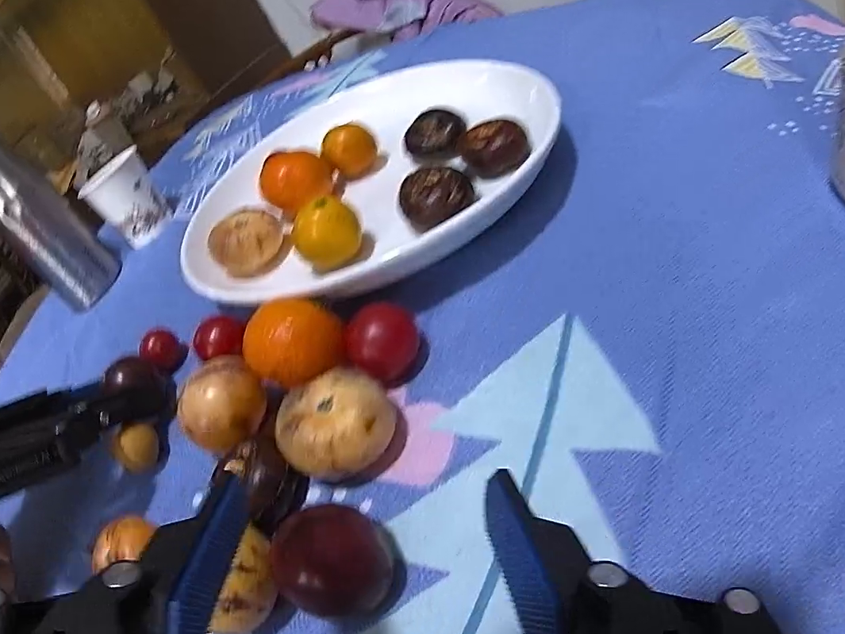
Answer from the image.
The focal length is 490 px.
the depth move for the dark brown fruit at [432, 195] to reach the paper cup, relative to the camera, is farther
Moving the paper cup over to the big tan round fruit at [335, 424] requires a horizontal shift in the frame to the right.
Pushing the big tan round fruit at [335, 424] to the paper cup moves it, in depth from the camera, farther
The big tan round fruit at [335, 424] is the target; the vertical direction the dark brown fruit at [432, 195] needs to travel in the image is down.
